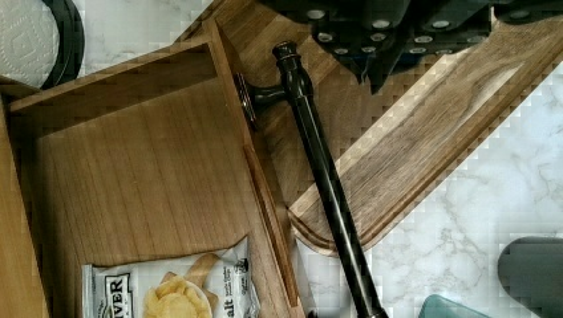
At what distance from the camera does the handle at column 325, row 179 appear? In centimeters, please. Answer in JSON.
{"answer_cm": 36.4}
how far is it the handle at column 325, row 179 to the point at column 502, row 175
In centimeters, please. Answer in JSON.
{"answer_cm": 20.1}
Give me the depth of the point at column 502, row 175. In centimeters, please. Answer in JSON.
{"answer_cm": 43.0}
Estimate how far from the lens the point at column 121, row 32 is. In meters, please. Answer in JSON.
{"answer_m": 0.485}
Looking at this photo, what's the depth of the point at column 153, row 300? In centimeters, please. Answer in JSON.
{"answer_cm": 38.7}
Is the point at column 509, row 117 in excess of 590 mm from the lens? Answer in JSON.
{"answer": false}
